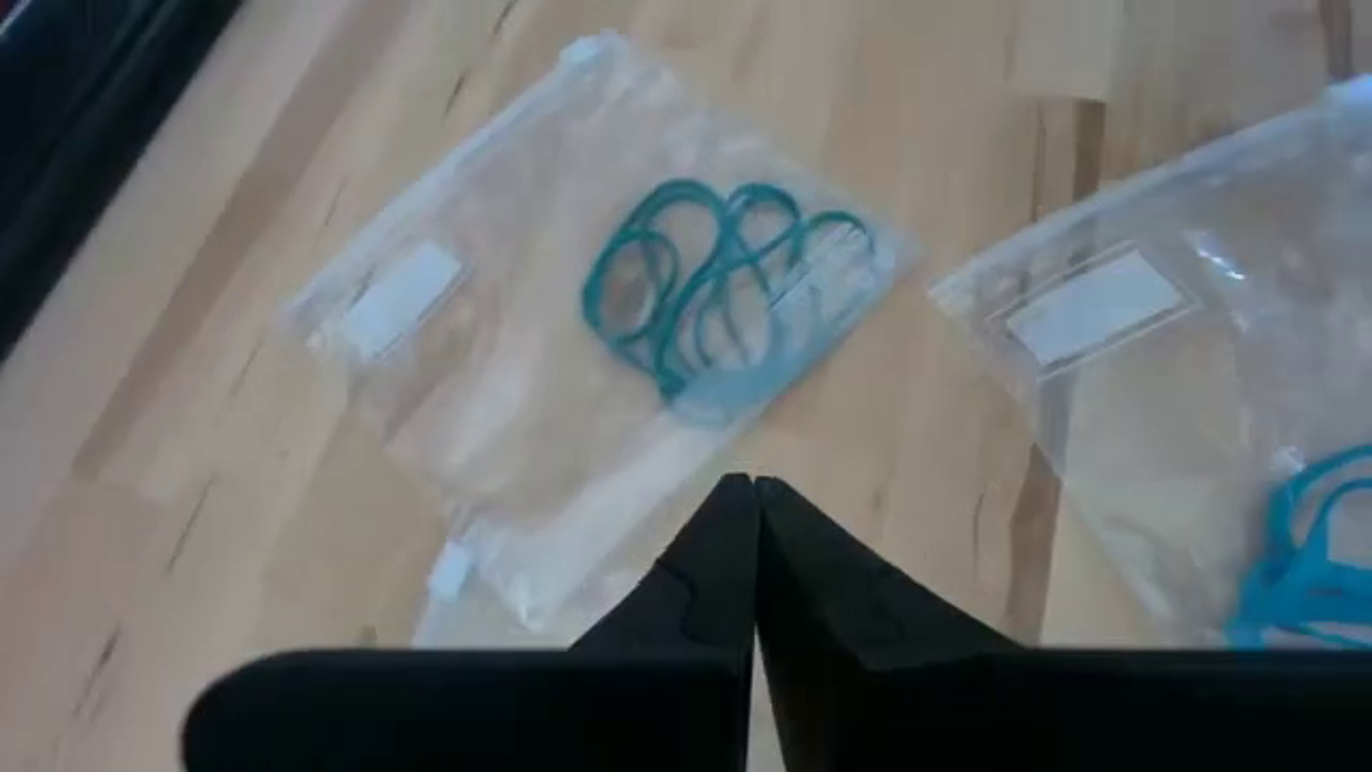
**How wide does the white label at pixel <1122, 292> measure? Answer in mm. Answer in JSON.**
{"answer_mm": 20}

